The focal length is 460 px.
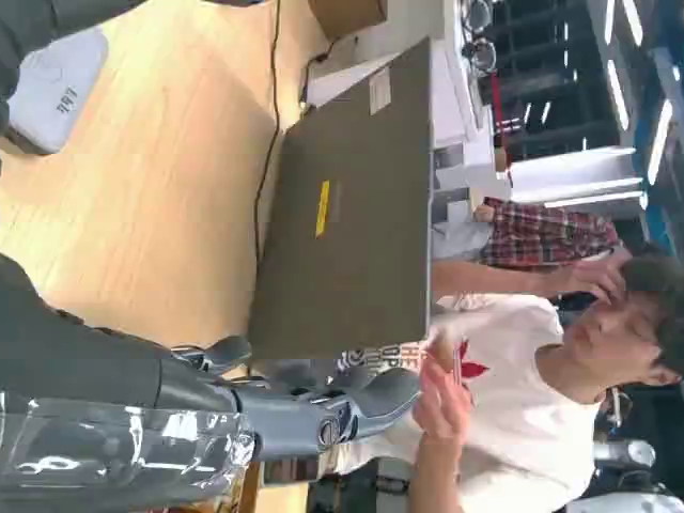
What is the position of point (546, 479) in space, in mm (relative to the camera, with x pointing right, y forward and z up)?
(351, 815, -385)

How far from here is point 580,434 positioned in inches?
32.39

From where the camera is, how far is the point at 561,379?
2.710 ft

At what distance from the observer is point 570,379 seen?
32.08 inches

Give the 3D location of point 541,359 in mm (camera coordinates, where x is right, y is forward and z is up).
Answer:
(360, 862, -188)

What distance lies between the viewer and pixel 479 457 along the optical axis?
85.4 centimetres

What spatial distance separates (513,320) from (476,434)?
0.232m

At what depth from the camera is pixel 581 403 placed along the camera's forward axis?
82.8cm

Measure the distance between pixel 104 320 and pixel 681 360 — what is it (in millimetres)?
738

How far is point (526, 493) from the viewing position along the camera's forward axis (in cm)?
80.6

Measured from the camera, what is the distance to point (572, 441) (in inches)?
32.26

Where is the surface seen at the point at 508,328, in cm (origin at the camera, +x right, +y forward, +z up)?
(32.2, 92.3, -14.1)

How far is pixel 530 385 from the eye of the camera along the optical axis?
0.856 meters

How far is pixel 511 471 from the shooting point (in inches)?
32.51
